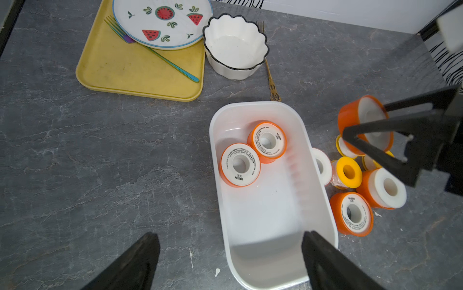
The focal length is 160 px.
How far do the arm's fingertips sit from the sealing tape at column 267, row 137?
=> 23.7 centimetres.
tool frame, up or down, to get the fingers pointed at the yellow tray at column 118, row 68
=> The gripper should go up.
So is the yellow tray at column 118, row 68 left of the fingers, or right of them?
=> I'm going with left.
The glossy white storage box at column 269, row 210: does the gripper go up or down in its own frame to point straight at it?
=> Move the gripper down.
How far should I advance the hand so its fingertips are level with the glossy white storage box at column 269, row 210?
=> Estimated 14.5 centimetres.
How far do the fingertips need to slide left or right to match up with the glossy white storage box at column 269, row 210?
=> It comes to 6.9 centimetres to the right.
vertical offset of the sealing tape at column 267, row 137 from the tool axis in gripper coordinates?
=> Move the gripper 3.8 centimetres down.
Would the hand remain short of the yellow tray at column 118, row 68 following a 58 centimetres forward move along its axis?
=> no
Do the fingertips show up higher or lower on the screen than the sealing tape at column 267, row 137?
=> The fingertips are lower in the 2D image.
